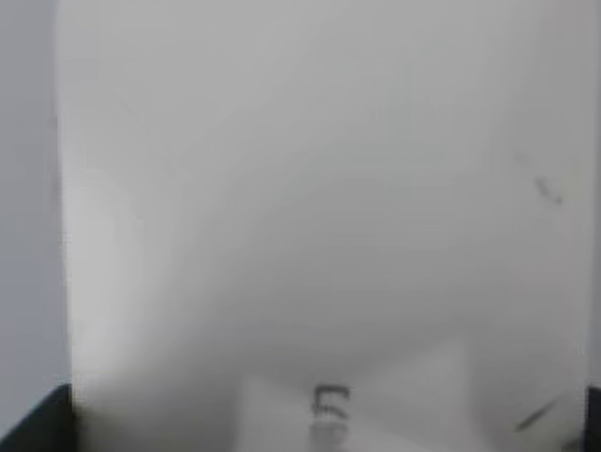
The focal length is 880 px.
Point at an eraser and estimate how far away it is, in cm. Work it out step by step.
Location: (322, 271)
Endpoints: (69, 307), (591, 307)
Size in pixels = 591 - 69 = 522 px
Physical size: about 5.9 cm
Depth = focal length * physical size / size in pixels = 880 * 5.9 / 522 = 9.9 cm
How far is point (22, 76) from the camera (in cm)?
12.7
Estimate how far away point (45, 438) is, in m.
0.10
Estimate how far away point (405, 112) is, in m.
0.10
